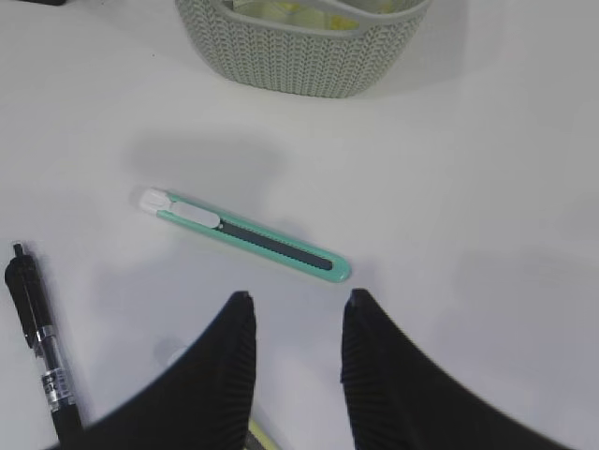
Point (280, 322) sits 26 cm from the camera.
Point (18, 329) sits 25 cm from the camera.
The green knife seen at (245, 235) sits 27 cm from the camera.
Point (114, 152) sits 29 cm from the camera.
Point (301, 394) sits 25 cm from the camera.
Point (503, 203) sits 29 cm from the camera.
